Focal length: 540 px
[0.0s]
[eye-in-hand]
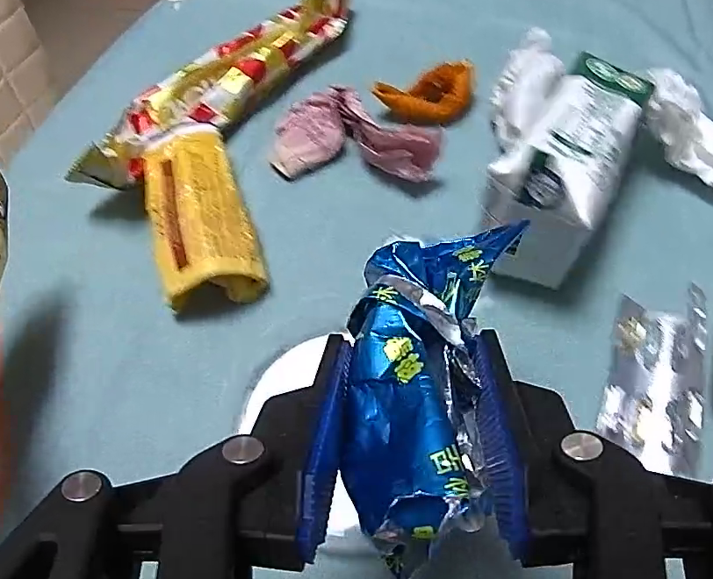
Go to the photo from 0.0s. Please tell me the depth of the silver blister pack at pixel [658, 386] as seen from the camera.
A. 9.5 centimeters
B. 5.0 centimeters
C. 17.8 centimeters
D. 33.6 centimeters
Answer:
C
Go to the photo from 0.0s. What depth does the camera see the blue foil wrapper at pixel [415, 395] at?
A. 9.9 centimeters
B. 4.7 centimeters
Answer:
A
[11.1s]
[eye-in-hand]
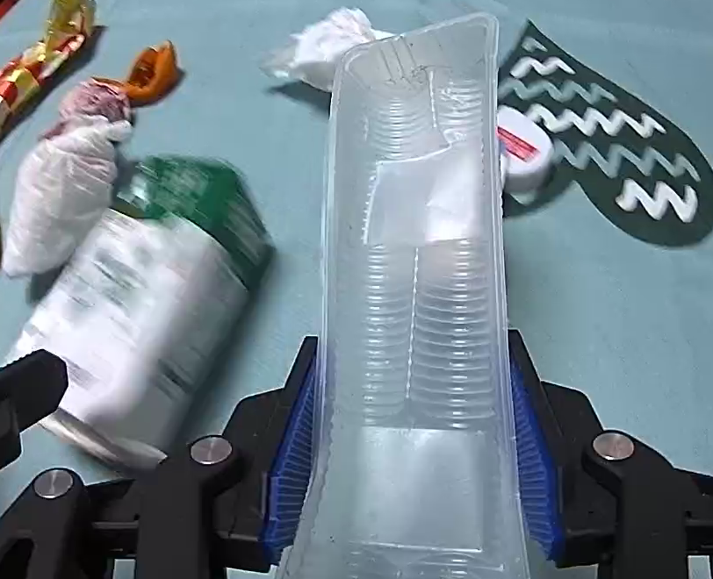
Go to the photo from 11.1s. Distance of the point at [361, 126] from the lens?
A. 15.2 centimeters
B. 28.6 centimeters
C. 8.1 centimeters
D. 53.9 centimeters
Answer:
A
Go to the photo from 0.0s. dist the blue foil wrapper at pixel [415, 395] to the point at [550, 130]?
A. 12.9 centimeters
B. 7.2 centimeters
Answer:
A
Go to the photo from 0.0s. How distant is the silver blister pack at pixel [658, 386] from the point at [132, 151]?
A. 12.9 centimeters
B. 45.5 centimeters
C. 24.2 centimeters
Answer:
C
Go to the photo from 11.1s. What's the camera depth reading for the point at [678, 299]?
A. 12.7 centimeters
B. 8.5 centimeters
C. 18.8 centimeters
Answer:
C
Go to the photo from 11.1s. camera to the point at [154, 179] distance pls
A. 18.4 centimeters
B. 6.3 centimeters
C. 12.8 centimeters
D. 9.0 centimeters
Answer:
A
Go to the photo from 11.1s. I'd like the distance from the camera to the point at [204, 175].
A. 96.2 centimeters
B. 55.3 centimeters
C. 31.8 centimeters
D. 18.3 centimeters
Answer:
D
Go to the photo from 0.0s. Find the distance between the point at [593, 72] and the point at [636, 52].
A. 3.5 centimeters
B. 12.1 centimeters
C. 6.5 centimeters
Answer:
B
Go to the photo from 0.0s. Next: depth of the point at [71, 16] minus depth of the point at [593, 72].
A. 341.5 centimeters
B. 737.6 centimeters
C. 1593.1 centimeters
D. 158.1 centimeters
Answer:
D
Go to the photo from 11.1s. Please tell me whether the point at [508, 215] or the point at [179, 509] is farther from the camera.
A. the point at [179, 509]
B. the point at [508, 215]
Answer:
B
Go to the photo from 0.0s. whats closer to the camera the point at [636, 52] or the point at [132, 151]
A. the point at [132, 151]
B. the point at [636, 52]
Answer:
A
